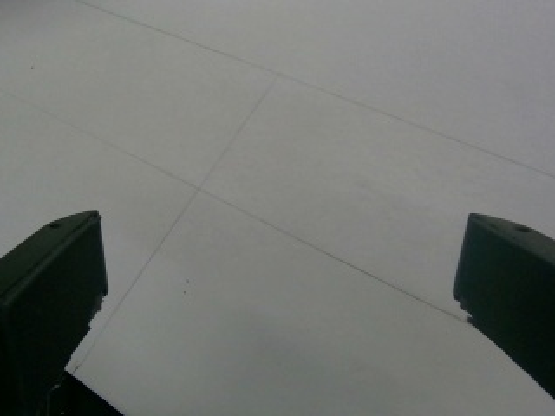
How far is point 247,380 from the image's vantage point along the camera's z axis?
6.53 inches

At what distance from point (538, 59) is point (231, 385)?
257 mm

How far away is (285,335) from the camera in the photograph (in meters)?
0.174

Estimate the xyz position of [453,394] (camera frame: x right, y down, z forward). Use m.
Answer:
(0.074, 0.079, 0.166)

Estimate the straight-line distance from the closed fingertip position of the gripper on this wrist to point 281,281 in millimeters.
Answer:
78

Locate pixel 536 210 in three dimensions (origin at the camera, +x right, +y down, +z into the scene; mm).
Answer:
(130, 1, 202)

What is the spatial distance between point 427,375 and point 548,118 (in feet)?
0.527

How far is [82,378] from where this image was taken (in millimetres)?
164

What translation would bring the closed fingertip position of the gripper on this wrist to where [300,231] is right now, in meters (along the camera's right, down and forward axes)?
(0.013, 0.006, 0.083)

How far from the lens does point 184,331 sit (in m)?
0.174

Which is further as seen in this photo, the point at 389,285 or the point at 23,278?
the point at 389,285

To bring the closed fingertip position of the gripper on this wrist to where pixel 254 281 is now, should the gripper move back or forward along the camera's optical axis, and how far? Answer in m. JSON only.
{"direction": "forward", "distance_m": 0.072}

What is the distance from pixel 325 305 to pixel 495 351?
0.075 meters

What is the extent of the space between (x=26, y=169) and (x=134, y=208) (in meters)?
0.075

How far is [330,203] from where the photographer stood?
202 mm

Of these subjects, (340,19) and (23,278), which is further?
(340,19)

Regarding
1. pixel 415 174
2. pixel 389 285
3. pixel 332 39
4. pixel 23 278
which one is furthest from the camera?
pixel 332 39

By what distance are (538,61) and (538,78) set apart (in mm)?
14

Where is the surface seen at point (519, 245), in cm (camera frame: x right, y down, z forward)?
(5.0, 0.8, 8.3)

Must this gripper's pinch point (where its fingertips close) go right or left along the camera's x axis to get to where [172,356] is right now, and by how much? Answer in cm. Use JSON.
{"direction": "left", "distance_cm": 4.7}

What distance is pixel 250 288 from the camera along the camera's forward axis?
183mm

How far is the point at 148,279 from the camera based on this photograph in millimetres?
184

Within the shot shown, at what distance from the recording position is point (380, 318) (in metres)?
0.178

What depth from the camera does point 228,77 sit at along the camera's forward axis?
23.8cm

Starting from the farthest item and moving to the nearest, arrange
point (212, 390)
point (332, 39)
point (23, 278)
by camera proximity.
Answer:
1. point (332, 39)
2. point (212, 390)
3. point (23, 278)

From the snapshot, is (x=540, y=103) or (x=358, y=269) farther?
(x=540, y=103)

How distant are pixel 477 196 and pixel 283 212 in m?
0.101
